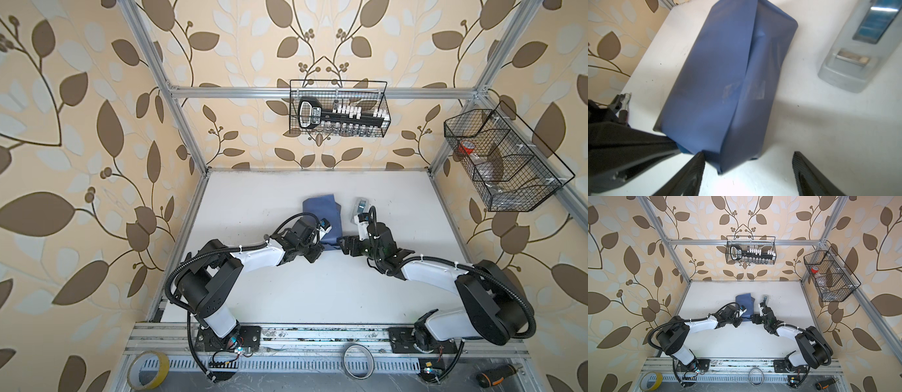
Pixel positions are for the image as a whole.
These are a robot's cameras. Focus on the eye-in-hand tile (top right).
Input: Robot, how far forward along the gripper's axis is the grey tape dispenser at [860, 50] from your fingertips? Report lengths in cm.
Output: 5.8 cm.
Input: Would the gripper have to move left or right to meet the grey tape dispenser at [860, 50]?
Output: Right.
